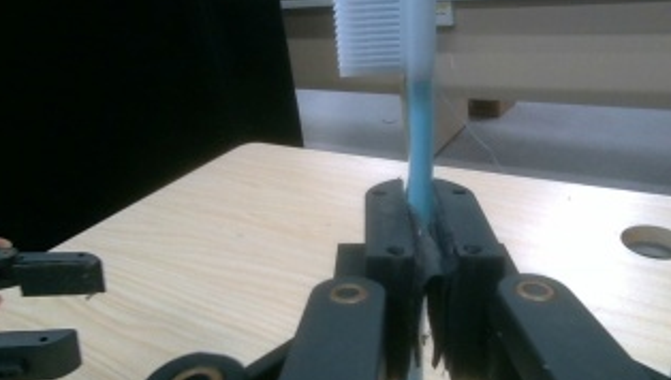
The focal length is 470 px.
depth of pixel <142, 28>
about 126.4 centimetres

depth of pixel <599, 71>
about 125.2 centimetres

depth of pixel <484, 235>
about 8.1 centimetres

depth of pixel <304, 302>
about 37.5 centimetres

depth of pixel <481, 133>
about 201.8 centimetres

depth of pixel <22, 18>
about 104.9 centimetres

